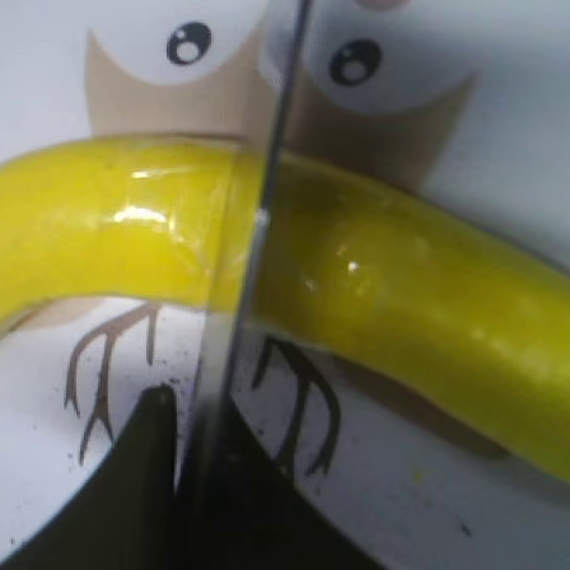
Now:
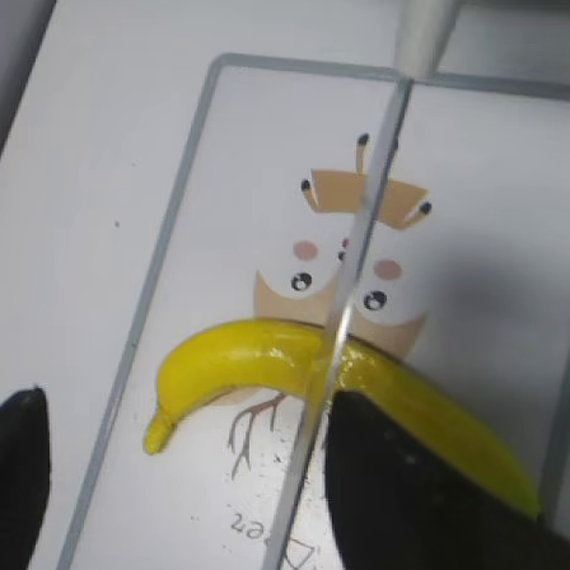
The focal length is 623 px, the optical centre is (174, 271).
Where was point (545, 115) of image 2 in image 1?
out of view
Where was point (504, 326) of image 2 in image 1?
out of view
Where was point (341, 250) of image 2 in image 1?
out of view
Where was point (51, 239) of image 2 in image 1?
out of view
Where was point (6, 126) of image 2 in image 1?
out of view
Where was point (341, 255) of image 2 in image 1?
out of view
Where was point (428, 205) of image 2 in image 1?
out of view
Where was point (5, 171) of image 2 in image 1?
out of view
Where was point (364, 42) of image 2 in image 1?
out of view
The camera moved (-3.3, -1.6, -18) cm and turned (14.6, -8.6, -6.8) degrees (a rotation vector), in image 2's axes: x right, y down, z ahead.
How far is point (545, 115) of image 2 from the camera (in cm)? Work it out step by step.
Match in image 1: out of view, so can't triangulate
Depth by eye ≈ 30.8 cm
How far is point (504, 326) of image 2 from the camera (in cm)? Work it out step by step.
Match in image 1: out of view, so can't triangulate
Depth by eye ≈ 29.5 cm
